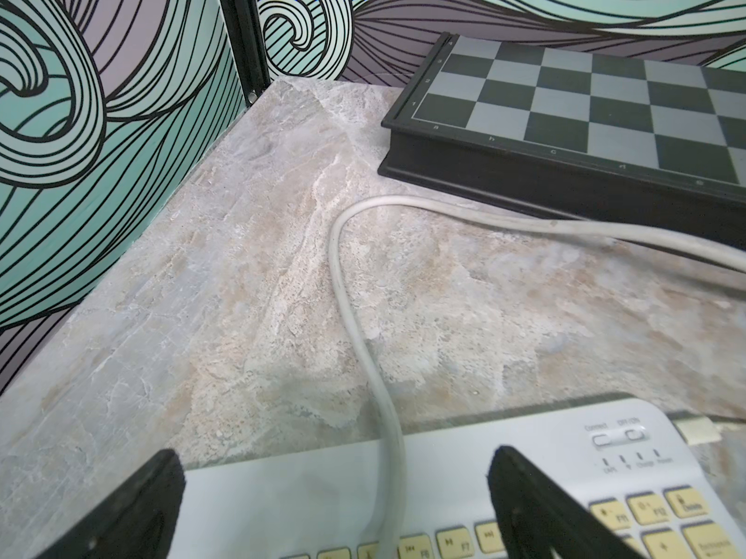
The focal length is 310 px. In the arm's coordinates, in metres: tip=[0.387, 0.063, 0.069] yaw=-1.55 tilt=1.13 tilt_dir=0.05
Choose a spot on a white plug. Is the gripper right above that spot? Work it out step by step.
White plug: at (696, 432)
Spot straight below the gripper: (341, 492)
Error right in the image: about 0.175 m
Error up in the image: about 0.022 m
Image right, in the arm's axes = (cos(yaw), sin(yaw)) = (cos(-1.55), sin(-1.55)) = (0.021, -1.000)
Image up, in the arm's axes = (-sin(yaw), cos(yaw)) = (1.000, 0.021)
Move = error right * image right + error up * image up = 0.175 * (0.021, -1.000) + 0.022 * (1.000, 0.021) = (0.026, -0.175) m
New position = tip + move = (0.387, 0.063) + (0.026, -0.175) = (0.413, -0.112) m
Length of the move = sqrt(0.026^2 + (-0.175)^2) = 0.177 m
Lined up (within 0.02 m)? 0.177 >= 0.02, so no
